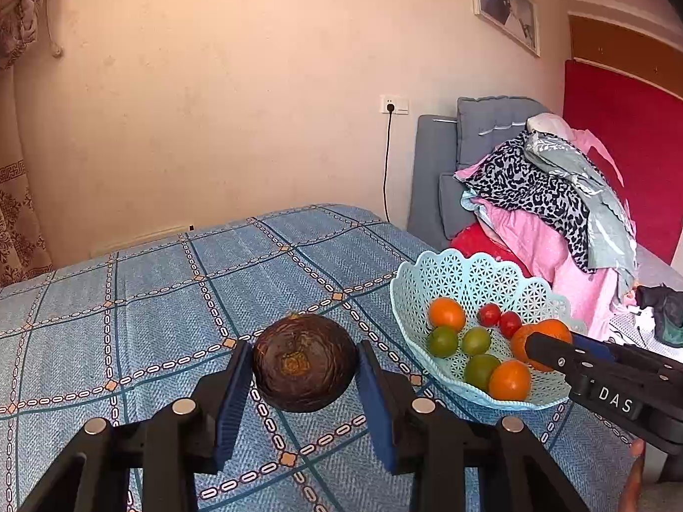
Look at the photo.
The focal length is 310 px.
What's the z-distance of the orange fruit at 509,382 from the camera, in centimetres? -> roughly 16.7 cm
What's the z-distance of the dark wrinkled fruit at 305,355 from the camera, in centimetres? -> roughly 10.9 cm
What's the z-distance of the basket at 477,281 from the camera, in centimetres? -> roughly 31.9 cm
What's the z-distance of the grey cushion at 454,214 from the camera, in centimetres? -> roughly 136.0 cm
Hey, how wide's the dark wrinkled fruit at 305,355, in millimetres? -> roughly 40 mm
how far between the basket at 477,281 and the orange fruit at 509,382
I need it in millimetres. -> roughly 176 mm
